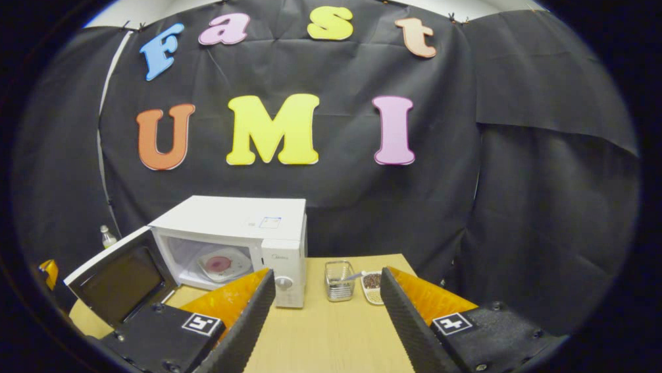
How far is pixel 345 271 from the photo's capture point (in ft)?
1.979

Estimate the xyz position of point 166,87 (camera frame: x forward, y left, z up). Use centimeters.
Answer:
(64.2, 74.9, 53.2)

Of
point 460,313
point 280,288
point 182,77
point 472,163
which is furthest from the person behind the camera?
point 472,163

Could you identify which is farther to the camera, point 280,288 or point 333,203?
point 333,203

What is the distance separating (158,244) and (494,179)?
1.333m

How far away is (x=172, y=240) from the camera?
0.445 m

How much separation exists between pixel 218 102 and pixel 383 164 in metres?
0.752

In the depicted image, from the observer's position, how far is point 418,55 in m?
0.763

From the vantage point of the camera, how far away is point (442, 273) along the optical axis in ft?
3.521

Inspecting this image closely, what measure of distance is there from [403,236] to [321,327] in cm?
65.3

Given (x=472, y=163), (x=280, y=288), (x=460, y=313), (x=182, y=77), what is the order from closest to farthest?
1. (x=460, y=313)
2. (x=280, y=288)
3. (x=182, y=77)
4. (x=472, y=163)

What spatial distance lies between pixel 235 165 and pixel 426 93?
89.6 cm

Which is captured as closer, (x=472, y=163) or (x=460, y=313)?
(x=460, y=313)

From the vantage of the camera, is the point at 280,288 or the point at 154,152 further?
the point at 154,152

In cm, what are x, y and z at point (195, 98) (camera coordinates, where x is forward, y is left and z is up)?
(69.2, 57.2, 43.5)

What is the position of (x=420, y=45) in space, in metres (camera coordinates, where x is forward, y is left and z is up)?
(0.749, -0.456, 0.798)

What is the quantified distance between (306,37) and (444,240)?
4.303ft

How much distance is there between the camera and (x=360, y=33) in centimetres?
72.3

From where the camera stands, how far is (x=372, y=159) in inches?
33.13

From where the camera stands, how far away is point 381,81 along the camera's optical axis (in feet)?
2.589

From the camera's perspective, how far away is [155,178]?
73.8 cm

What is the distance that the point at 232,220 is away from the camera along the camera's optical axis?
0.504 metres

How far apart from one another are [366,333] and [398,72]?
108.9 centimetres
